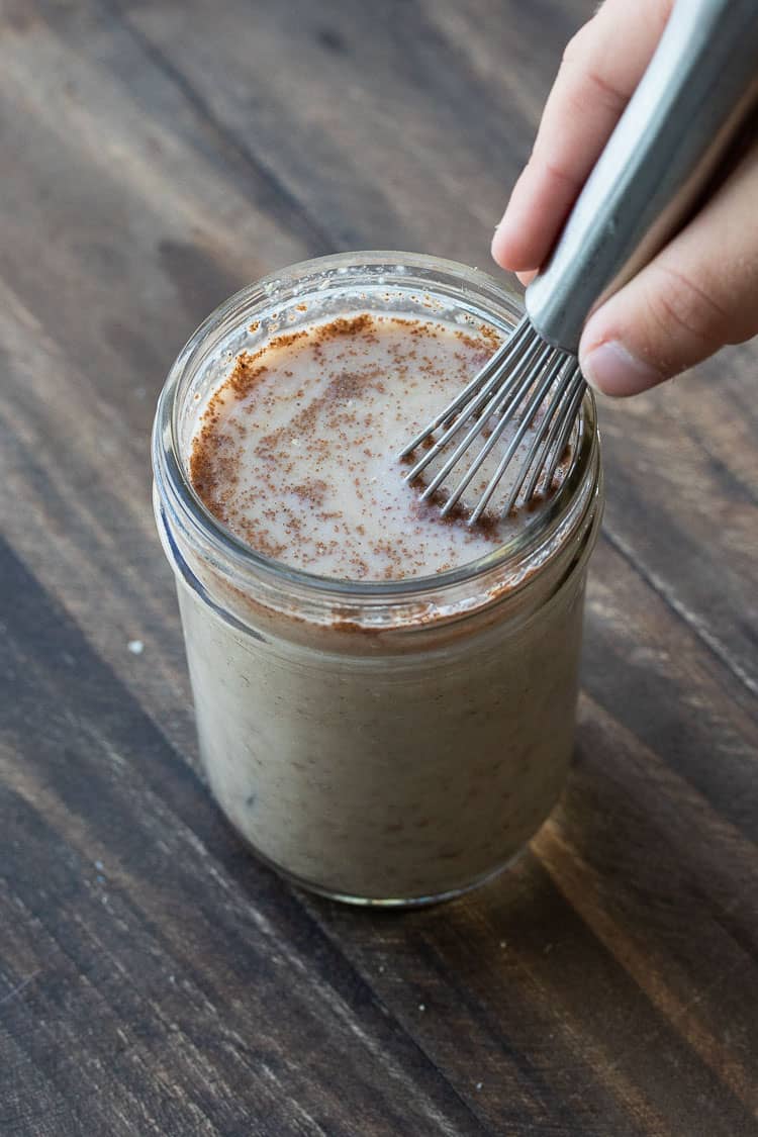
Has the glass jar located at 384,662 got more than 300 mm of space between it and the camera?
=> yes
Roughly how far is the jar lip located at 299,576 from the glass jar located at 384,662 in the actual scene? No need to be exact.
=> About 24 mm.
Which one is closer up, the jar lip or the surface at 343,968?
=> That's the jar lip.
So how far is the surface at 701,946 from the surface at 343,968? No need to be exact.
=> My estimate is 75 mm.
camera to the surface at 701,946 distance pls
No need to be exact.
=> Its depth is about 481 mm.
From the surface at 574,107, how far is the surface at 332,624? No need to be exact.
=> Roughly 105 mm.
